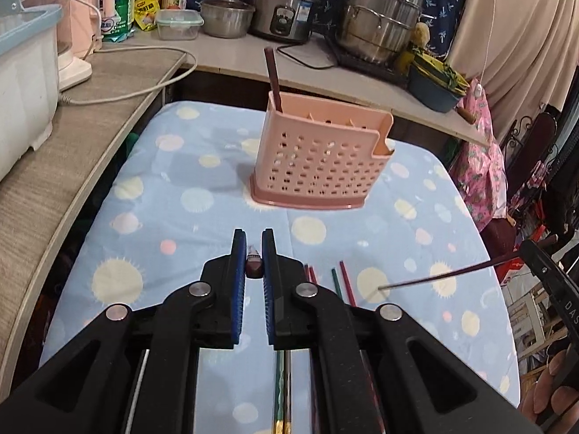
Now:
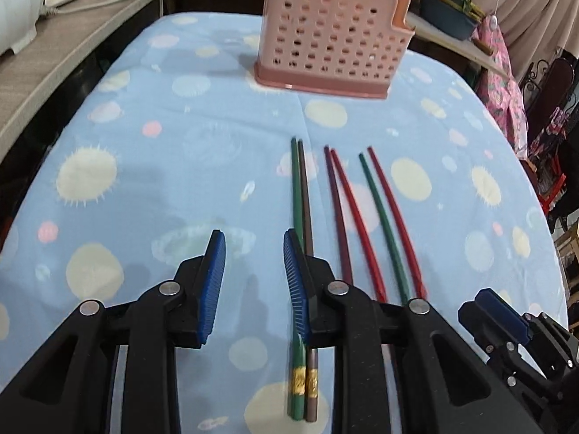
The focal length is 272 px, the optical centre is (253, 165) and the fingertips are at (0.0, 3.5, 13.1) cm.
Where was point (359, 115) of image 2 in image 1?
[337, 228]
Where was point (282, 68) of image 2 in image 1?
[275, 190]
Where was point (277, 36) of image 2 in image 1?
[272, 167]
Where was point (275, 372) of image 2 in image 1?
[263, 423]
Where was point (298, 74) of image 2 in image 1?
[288, 195]
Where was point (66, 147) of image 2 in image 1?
[96, 256]
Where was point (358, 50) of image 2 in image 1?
[341, 176]
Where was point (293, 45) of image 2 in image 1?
[285, 175]
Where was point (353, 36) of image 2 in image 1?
[337, 166]
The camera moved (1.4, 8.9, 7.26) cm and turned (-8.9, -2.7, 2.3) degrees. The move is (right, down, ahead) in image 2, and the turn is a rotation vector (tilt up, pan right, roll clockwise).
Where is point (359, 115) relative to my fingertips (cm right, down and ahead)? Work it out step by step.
In image 1: (337, 228)
Lens distortion: too large to triangulate
Depth by eye ≈ 30.5 cm
Right of the camera ≈ 12.7 cm
Down from the camera ≈ -6.0 cm
From the fingertips = (right, down, depth) - fingertips = (12.7, -6.0, 30.5) - (0.0, 3.5, 13.1) = (12.7, -9.5, 17.4) cm
Between the fingers? no
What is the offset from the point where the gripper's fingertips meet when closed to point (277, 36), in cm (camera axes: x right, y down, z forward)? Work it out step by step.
In image 1: (272, 167)
Lens distortion: too large to triangulate
Depth by eye ≈ 27.4 cm
Right of the camera ≈ 2.6 cm
Down from the camera ≈ -14.1 cm
From the fingertips = (right, down, depth) - fingertips = (2.6, -14.1, 27.4) - (0.0, 3.5, 13.1) = (2.6, -17.6, 14.3) cm
Between the fingers? no
